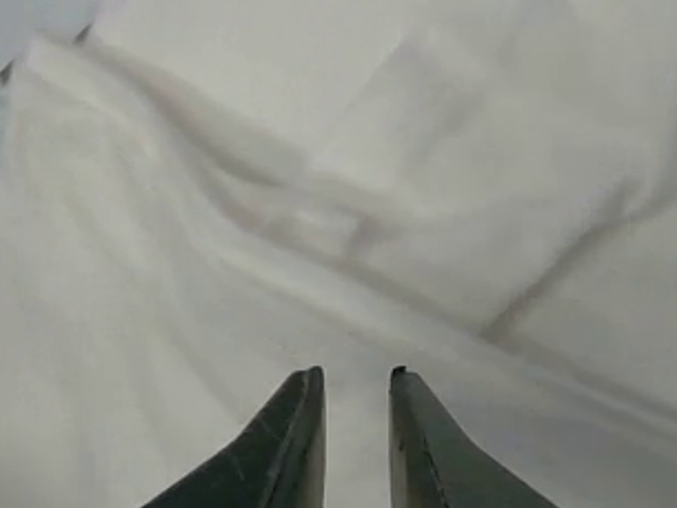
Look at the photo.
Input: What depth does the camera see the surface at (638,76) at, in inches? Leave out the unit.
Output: 7.5
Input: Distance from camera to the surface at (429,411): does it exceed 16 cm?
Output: No.
